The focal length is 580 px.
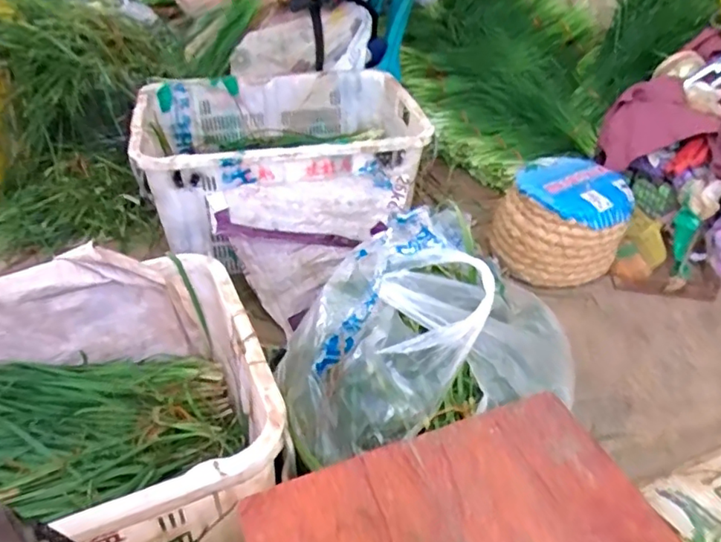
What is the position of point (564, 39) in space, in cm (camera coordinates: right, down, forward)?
(67.4, -76.6, 192.0)

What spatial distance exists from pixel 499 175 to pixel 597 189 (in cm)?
37.6

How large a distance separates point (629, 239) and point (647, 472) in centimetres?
61.6

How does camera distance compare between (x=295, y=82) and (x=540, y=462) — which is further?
(x=295, y=82)

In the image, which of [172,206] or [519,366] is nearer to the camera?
[519,366]

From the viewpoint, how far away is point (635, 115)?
4.573 feet

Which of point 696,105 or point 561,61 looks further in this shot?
point 561,61

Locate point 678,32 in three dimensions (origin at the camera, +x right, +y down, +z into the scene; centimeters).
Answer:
(84.6, -63.5, 154.8)

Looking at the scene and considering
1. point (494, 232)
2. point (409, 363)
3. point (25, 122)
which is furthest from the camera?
point (25, 122)

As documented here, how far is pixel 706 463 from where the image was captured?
0.957 metres

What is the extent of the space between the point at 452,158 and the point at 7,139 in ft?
3.838

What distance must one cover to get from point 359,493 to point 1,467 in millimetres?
516

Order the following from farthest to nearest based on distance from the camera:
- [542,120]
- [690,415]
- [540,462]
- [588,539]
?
1. [542,120]
2. [690,415]
3. [540,462]
4. [588,539]

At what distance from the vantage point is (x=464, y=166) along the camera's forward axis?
1671 millimetres

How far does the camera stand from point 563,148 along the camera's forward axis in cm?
172.8

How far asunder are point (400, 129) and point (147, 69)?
68.2 cm

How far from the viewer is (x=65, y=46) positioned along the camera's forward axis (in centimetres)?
155.9

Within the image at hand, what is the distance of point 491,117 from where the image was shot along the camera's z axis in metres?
1.781

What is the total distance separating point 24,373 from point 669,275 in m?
1.300

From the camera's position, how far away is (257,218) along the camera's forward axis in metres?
1.211

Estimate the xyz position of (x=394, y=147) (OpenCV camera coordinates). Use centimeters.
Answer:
(7.2, -26.3, 123.8)

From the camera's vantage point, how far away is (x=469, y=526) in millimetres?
554

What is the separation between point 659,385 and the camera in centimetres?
112.7
